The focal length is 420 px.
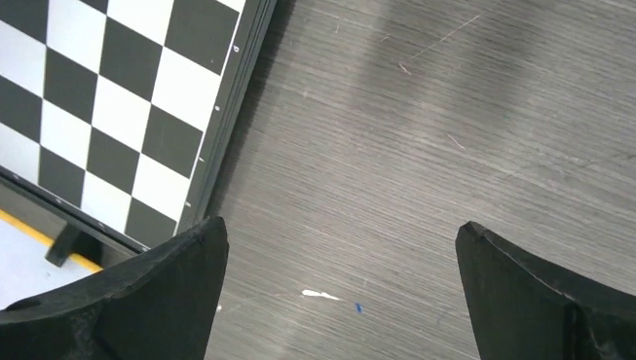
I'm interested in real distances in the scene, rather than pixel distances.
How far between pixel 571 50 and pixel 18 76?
0.31 m

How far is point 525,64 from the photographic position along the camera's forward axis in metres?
0.20

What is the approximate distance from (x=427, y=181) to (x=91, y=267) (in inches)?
10.17

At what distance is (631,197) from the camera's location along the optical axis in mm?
203

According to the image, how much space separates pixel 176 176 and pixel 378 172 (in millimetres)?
124

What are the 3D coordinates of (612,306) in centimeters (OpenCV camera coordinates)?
(5.1, 2.2, 6.9)

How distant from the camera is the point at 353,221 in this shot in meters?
0.26

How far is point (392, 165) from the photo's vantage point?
0.785ft

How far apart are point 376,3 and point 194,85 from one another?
106 mm

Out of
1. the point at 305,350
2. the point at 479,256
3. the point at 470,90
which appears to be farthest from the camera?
the point at 305,350

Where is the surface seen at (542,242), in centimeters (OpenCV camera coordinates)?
(12.7, 3.6, 22.9)

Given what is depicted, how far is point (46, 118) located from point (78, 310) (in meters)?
0.25

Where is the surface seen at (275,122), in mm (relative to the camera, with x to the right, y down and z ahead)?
(-25, -34, 252)

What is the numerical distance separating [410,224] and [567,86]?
0.369 feet

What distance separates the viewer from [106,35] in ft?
0.78

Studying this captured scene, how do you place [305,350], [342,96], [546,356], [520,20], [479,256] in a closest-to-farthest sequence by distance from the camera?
[546,356] < [479,256] < [520,20] < [342,96] < [305,350]

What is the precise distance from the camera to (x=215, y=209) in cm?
29.5

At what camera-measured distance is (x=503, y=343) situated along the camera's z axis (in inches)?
4.11

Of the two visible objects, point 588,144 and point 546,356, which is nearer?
point 546,356

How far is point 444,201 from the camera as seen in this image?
23.8 centimetres

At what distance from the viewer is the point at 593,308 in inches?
2.71

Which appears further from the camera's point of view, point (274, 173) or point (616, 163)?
point (274, 173)

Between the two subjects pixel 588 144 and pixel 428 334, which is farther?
pixel 428 334
